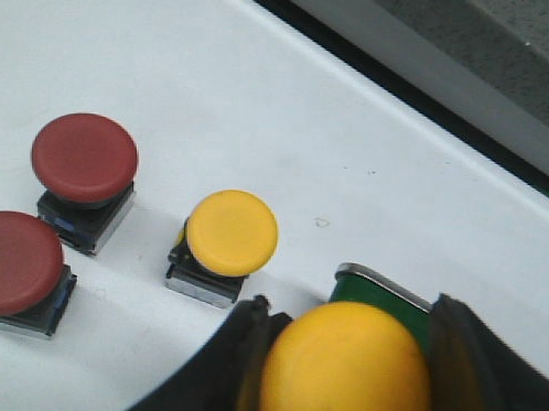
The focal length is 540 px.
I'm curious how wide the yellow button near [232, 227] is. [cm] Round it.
4cm.

